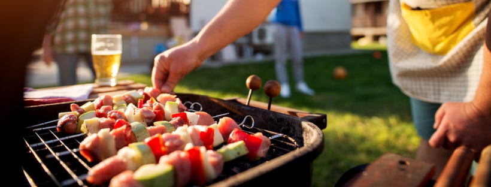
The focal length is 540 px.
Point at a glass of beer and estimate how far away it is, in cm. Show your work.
Position in the image: (106, 58)
Edge pixels: (106, 34), (106, 86)
Span in pixels = 86 - 34 = 52 px
True span ≈ 13.8 cm
Distance = focal length × true span / span in pixels = 540 × 13.8 / 52 = 143.3 cm
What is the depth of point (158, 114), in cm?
99.5
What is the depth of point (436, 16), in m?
1.186
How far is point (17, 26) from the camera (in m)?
0.572
